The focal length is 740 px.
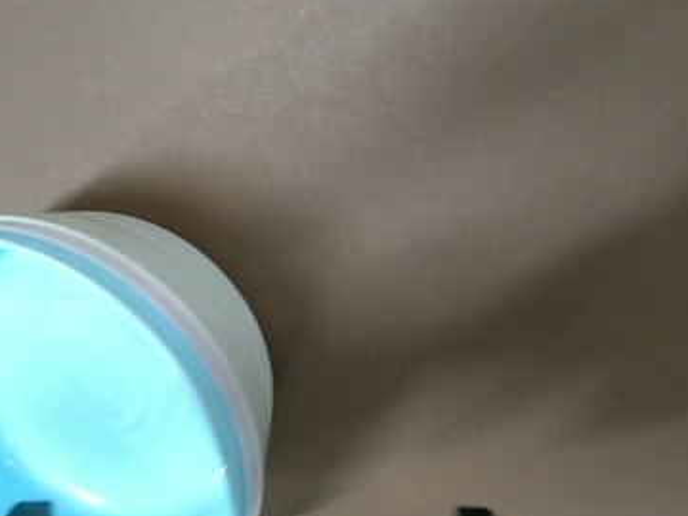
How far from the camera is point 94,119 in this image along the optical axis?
20.3 centimetres

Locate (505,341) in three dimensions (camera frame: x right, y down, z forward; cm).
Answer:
(4.2, 2.2, 19.7)

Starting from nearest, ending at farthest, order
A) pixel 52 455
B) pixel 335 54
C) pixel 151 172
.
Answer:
pixel 335 54
pixel 151 172
pixel 52 455

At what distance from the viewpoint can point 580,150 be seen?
178 mm

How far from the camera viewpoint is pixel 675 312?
0.18m

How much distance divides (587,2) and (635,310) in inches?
2.95

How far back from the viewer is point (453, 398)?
0.20 m

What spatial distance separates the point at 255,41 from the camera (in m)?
0.19

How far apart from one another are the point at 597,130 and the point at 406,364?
0.258 feet

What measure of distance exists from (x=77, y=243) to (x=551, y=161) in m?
0.11

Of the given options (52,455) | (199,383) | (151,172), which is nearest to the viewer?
(199,383)

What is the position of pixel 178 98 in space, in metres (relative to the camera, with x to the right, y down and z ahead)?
(-0.044, -0.043, 0.196)

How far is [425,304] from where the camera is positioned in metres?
0.20

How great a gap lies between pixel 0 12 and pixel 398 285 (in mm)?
133

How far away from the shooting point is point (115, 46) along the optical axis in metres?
0.20

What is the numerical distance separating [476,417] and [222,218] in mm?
89

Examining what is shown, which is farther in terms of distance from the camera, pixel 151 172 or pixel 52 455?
pixel 52 455

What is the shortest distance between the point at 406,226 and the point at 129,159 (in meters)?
0.08

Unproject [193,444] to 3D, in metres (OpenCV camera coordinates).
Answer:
(-0.044, 0.055, 0.216)

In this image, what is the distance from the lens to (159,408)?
0.21m

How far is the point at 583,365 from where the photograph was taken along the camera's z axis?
0.19 metres

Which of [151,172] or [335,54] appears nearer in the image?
[335,54]
